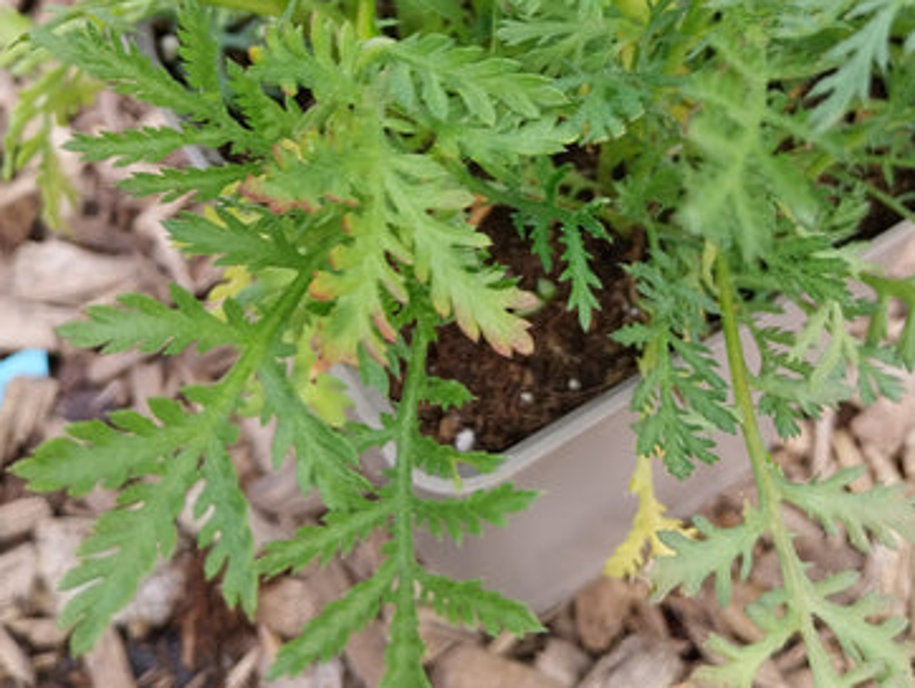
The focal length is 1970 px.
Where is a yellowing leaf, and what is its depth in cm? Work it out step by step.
Location: (643, 527)
Opposite edges: (628, 577), (648, 456)
Size in pixels = sqrt((648 - 628)^2 + (577 - 456)^2) = 123 px
True size ≈ 2.5 cm
Distance from the camera = focal length * true size / size in pixels = 1970 * 2.5 / 123 = 40.0 cm
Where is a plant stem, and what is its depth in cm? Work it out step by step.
Location: (744, 390)
Opposite edges: (719, 254), (772, 517)
Size in pixels = sqrt((772 - 719)^2 + (517 - 254)^2) = 268 px
True size ≈ 5.1 cm
Distance from the camera = focal length * true size / size in pixels = 1970 * 5.1 / 268 = 37.5 cm
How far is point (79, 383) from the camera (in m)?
0.50
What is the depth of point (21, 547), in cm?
47.8
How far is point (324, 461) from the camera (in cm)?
32.8
